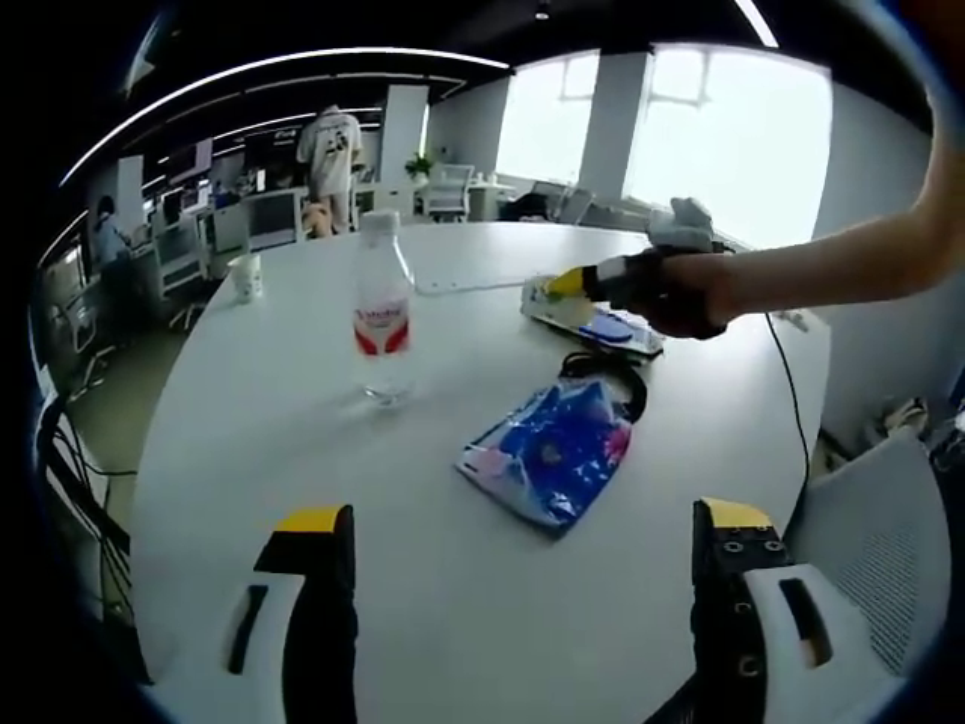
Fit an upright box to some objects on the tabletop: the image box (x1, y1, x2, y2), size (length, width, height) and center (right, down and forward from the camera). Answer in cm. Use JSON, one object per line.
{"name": "blue plastic packet", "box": [455, 379, 632, 535], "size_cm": [13.6, 10.4, 3.9], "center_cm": [6.0, 6.6, 25.0]}

